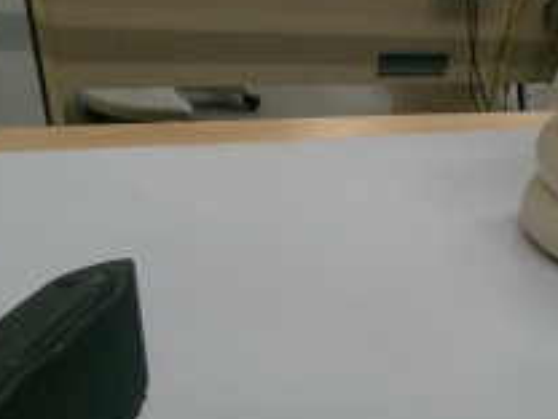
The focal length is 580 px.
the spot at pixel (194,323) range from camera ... 24.4 centimeters
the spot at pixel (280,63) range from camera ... 148.7 centimeters
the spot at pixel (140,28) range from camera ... 136.1 centimeters
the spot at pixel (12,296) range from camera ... 25.6 centimeters
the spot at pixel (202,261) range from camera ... 28.3 centimeters
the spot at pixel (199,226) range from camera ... 31.1 centimeters
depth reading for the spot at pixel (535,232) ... 30.0 centimeters
